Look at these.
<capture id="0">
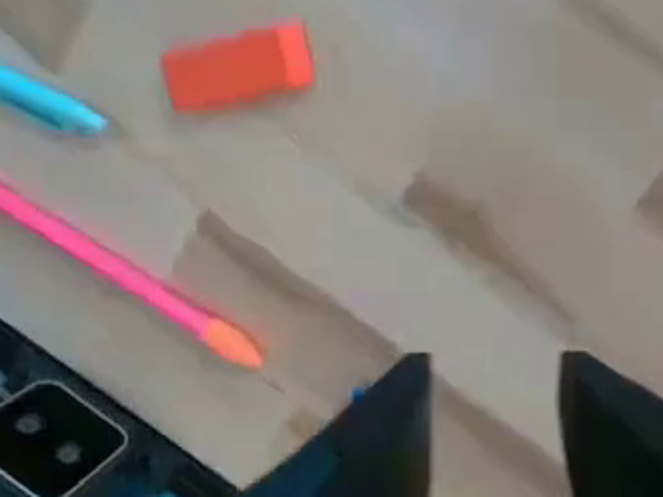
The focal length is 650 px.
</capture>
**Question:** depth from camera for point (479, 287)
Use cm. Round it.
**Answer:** 22 centimetres

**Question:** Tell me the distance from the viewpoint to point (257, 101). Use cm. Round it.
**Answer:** 23 centimetres

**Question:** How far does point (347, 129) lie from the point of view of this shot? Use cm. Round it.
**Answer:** 22 centimetres

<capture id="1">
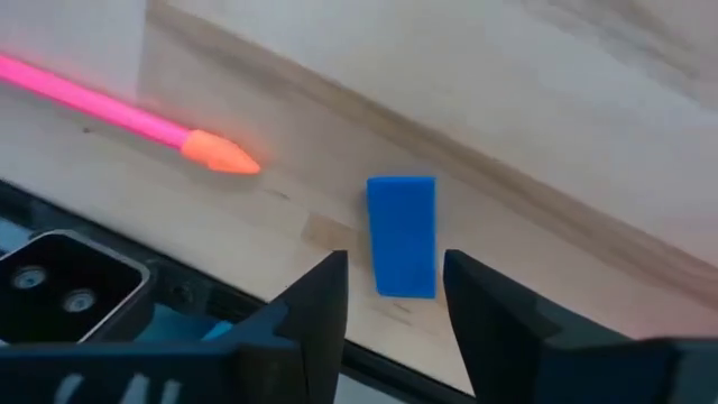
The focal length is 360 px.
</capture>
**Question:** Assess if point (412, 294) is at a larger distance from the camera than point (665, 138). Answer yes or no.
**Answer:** yes

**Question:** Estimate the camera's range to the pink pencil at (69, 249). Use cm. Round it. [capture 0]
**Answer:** 27 centimetres

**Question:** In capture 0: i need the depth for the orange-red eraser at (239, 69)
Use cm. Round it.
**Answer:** 23 centimetres

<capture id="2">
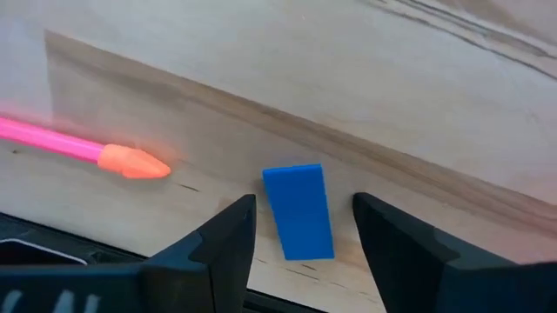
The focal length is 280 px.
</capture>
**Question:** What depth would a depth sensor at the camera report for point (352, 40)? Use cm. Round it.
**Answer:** 7 centimetres

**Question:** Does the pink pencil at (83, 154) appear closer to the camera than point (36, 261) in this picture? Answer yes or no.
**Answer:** yes

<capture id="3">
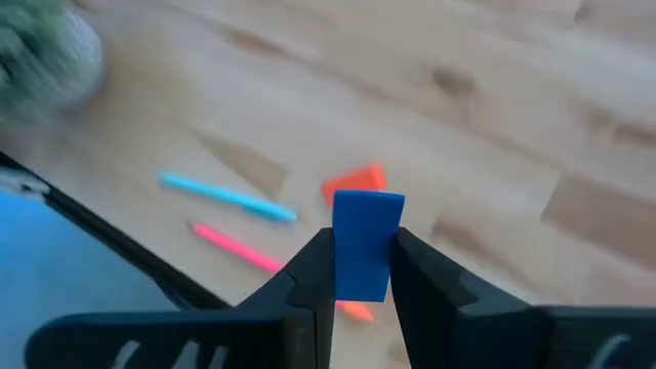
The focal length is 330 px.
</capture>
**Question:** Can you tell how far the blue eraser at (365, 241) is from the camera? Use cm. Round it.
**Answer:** 10 centimetres

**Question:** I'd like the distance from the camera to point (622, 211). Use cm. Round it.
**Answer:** 23 centimetres

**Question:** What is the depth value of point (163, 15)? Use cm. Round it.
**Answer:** 33 centimetres

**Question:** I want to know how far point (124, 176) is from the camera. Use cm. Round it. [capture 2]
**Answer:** 10 centimetres

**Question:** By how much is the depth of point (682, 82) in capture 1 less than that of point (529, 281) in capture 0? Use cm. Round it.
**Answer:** 12 centimetres

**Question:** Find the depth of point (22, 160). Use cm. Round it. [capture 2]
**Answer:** 10 centimetres

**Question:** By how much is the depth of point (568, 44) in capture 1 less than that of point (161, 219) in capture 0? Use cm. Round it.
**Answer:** 16 centimetres

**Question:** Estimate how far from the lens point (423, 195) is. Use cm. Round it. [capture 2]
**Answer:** 10 centimetres

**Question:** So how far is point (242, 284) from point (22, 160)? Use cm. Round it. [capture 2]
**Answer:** 9 centimetres

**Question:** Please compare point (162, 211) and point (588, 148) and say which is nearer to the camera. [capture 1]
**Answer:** point (588, 148)

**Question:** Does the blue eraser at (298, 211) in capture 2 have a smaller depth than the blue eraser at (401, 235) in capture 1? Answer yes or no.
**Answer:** yes

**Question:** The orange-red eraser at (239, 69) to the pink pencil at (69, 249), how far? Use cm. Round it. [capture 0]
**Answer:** 10 centimetres

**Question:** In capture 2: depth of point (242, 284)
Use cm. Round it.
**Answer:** 8 centimetres

